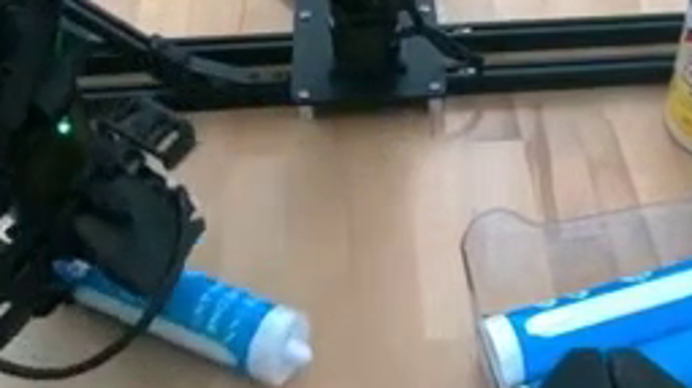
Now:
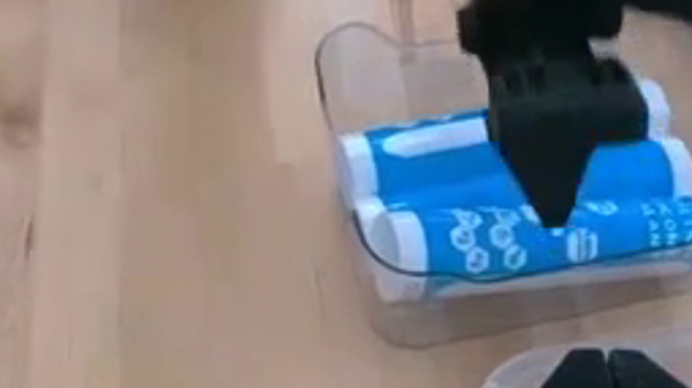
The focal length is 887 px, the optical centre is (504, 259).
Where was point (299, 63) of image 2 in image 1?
[447, 248]
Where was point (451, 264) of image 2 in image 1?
out of view
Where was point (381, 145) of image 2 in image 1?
[523, 325]
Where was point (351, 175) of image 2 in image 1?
[500, 357]
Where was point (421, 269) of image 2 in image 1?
out of view
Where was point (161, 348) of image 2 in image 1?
out of view
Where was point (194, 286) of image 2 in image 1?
out of view
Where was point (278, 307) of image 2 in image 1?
out of view
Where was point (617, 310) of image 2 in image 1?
out of view
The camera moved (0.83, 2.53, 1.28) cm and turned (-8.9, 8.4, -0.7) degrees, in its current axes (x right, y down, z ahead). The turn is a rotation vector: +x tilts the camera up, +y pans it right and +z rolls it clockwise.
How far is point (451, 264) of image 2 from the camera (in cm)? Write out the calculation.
Match in image 1: out of view, so can't triangulate
Depth ≈ 47.5 cm
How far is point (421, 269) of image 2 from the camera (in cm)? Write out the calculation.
Match in image 1: out of view, so can't triangulate
Depth ≈ 47.2 cm
